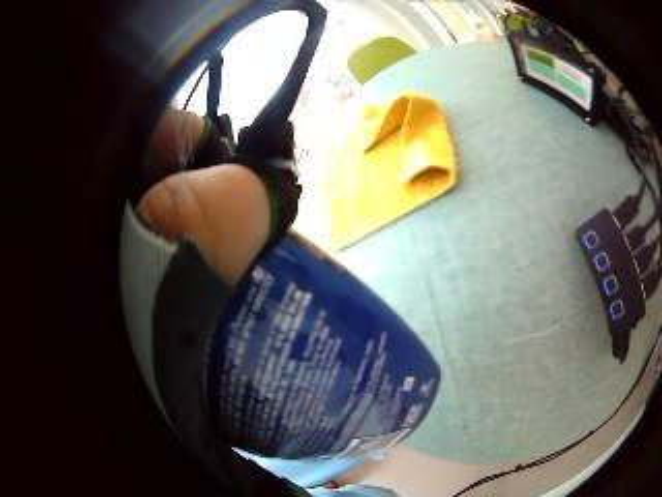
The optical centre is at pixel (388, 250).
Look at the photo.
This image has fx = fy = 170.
Q1. How far does the spot at x=522, y=276 lie from the point of view of this shot (m)?
A1. 0.111 m.

Q2. I want to know how far the spot at x=441, y=241 is from the camera. Answer in m.
A2. 0.163 m.

Q3. Find the distance between the spot at x=458, y=309 and the camera. Answer in m.
A3. 0.143 m.

Q4. Compute the depth of the spot at x=512, y=183 in camera coordinates. Answer in m.
A4. 0.122 m.

Q5. Estimate the true distance between the spot at x=522, y=276 and the spot at x=530, y=208. Answer in m.
A5. 0.060 m.

Q6. Give the depth of the spot at x=530, y=208 relative to the camera. Answer in m.
A6. 0.111 m.

Q7. what depth is the spot at x=493, y=237 at
Answer in m.
A7. 0.131 m.

